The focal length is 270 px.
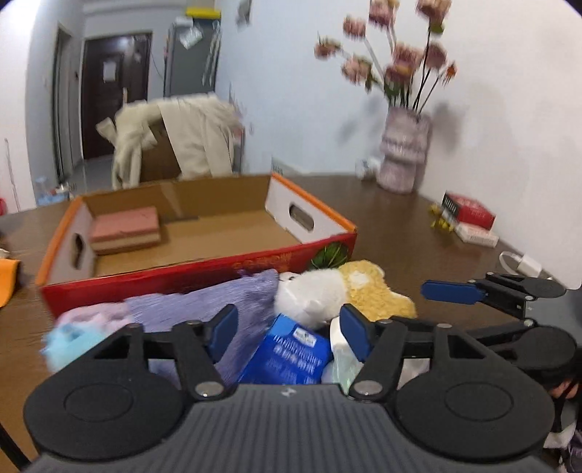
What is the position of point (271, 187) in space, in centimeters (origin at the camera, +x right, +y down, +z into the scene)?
(-3.3, -9.5, 46.6)

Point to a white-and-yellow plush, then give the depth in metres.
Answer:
(338, 291), 0.241 metres

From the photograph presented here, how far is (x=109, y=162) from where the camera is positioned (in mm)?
3395

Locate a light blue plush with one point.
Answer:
(73, 342)

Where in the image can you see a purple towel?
(218, 302)

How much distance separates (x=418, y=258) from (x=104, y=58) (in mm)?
4910

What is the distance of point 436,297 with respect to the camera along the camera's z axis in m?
0.222

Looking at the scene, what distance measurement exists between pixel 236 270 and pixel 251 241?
15.4 centimetres

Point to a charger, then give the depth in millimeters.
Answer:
[520,262], 405 millimeters

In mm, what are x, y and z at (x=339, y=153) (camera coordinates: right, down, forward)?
(204, -367, 1065)

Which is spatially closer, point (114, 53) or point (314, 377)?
point (314, 377)

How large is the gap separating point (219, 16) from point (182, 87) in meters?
0.948

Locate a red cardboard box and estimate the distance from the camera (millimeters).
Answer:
(204, 269), 223 millimeters

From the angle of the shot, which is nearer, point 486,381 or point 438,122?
point 486,381

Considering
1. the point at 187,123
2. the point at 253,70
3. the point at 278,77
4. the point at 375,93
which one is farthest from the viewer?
the point at 253,70

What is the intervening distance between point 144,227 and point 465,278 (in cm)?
48.9

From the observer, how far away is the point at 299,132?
1295 millimetres

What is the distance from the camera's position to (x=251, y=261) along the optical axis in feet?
0.787

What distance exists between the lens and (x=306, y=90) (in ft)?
3.857

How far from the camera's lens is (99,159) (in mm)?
3510

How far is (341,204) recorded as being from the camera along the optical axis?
0.571m

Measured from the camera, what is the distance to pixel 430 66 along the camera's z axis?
0.483 metres

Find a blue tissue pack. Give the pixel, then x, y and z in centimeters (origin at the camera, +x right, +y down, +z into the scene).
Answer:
[287, 353], at (-0.2, 8.2, 19.1)
